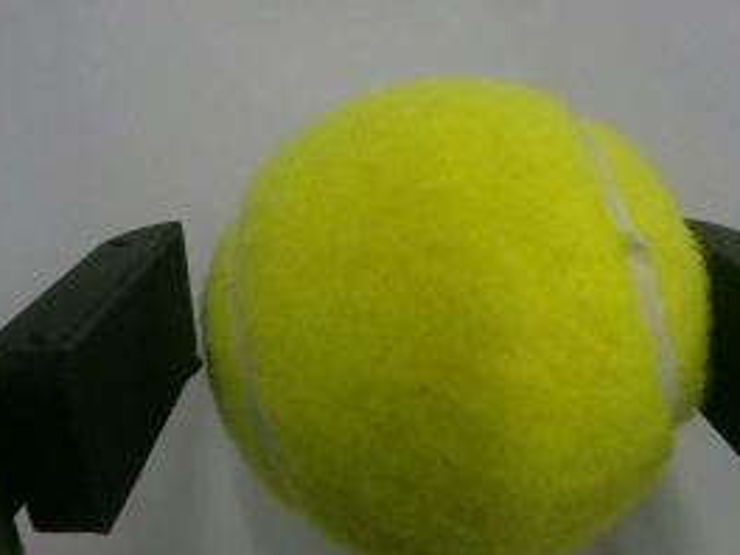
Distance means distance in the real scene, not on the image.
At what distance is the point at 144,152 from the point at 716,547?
137 millimetres

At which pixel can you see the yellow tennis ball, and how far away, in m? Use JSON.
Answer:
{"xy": [461, 334], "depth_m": 0.059}

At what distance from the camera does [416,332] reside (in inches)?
2.38

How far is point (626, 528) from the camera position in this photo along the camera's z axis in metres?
0.110

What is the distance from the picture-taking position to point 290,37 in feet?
0.458

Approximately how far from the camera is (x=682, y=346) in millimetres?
58

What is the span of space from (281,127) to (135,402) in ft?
0.244

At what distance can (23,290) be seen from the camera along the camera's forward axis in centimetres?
12.7

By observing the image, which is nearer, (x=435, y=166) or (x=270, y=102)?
(x=435, y=166)

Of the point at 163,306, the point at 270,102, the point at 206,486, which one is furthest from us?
the point at 270,102

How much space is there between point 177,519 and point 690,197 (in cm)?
12.1

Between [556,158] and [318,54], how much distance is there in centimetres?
9.0

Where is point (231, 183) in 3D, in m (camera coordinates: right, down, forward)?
(-0.030, -0.020, 0.131)

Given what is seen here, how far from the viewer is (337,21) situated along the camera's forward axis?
140 mm

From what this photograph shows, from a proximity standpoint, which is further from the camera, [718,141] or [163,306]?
[718,141]

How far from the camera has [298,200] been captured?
0.226 feet

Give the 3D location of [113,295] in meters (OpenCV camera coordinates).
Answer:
(-0.032, 0.002, 0.076)

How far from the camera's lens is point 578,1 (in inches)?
5.48
